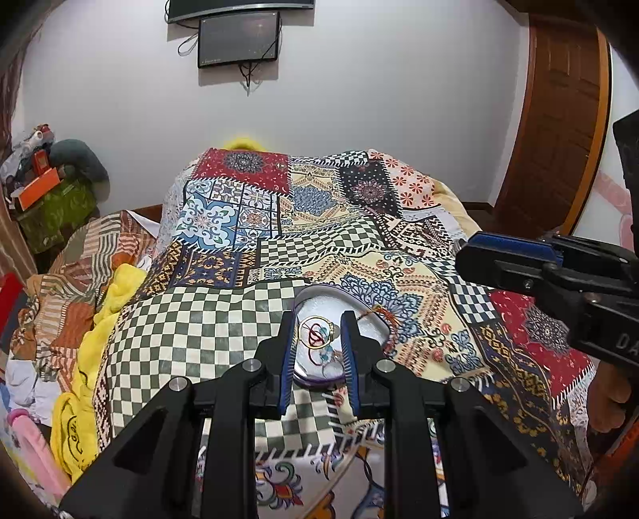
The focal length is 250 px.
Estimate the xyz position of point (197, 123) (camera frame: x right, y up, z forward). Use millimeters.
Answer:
(-660, 720, 1059)

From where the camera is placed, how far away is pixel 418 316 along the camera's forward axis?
249 millimetres

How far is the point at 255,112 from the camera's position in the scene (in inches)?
43.73

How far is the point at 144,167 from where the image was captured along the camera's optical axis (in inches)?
43.31

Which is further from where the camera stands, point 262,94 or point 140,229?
point 262,94

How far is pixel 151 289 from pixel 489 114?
2.173m

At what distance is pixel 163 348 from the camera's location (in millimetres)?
198

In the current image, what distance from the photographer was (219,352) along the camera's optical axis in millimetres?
218

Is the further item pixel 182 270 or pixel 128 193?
pixel 128 193

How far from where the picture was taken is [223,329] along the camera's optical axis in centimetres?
23.3

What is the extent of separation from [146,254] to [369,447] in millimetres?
636

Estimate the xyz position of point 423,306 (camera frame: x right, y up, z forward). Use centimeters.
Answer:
(11.7, -5.6, 26.0)

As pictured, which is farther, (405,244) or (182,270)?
(405,244)

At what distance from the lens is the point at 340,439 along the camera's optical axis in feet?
0.548

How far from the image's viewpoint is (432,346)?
215 millimetres

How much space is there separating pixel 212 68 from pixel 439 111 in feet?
4.565

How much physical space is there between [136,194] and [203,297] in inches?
56.65

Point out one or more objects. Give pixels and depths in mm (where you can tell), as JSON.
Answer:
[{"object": "bedspread", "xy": [208, 319], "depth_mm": 237}, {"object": "purple-walled dish", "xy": [364, 323]}, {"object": "gold ring", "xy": [316, 335]}]
